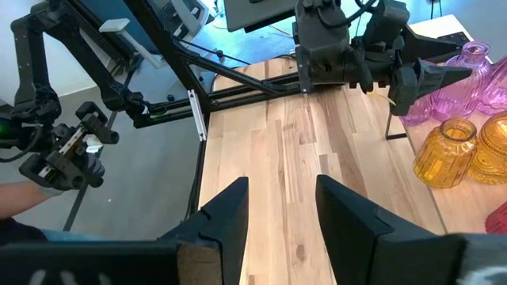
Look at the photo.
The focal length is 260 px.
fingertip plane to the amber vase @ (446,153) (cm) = 20.1
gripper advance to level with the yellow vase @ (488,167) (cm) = 20.2
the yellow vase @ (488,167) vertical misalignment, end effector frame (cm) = down 8.9
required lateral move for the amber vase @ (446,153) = right
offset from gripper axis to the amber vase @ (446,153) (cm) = right 22.5 and down 7.0
